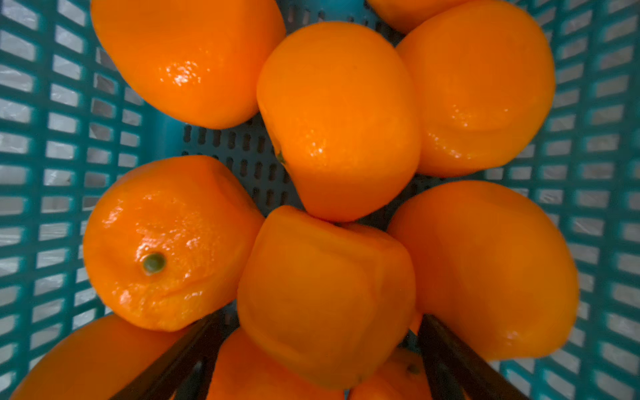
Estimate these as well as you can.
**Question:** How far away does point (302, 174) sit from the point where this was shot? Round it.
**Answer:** 8 centimetres.

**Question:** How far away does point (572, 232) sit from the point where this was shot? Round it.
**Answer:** 10 centimetres.

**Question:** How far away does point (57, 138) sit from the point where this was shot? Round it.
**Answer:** 10 centimetres.

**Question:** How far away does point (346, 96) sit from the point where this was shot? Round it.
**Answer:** 7 centimetres.

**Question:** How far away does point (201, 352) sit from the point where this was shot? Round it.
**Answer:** 8 centimetres.

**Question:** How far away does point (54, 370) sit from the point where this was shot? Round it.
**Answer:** 8 centimetres.

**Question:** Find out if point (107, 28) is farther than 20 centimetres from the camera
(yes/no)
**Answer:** No.

